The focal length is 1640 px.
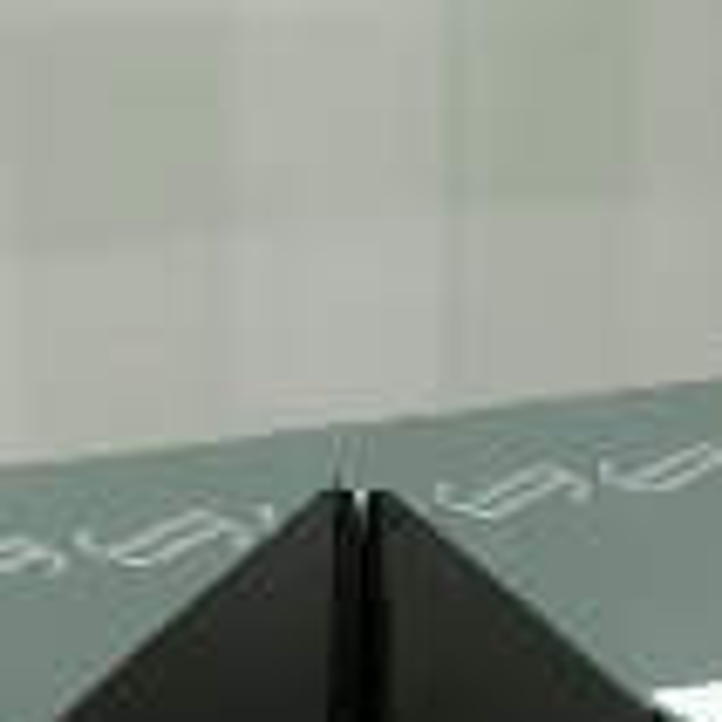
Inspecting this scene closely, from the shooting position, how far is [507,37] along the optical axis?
0.960 ft

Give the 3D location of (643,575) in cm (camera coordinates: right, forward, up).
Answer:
(5.9, 34.1, -4.5)

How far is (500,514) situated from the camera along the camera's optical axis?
1.074 ft

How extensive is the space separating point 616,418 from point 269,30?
0.106 m

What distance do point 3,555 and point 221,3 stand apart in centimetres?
10.8

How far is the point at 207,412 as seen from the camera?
304 mm

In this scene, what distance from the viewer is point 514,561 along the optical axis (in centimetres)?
33.1

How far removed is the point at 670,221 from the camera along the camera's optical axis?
0.314 m

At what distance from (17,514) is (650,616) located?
0.133 meters

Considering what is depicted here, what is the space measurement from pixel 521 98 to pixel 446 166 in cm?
1.8

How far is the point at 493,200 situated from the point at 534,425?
0.048 m

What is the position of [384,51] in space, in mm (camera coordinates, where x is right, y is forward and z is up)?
(4, 288, 55)

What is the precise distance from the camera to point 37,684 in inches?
12.33

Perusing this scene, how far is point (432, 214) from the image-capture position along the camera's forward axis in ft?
0.987

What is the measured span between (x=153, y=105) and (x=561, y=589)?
0.131 meters

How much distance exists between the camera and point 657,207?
312mm

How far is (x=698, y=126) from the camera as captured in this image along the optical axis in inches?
12.13

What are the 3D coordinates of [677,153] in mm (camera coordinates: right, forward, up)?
(60, 309, 39)
